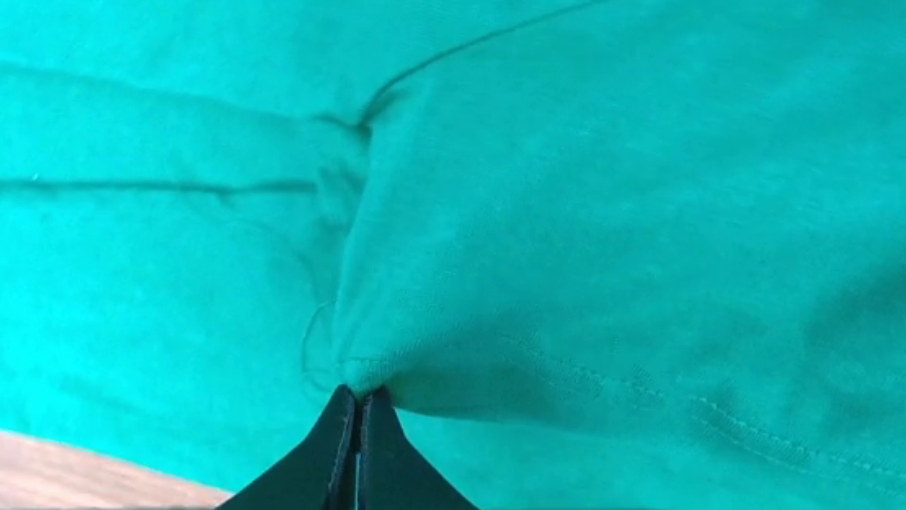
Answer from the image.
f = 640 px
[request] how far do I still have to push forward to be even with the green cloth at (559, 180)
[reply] 3.1 centimeters
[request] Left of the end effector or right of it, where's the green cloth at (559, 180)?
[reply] Right
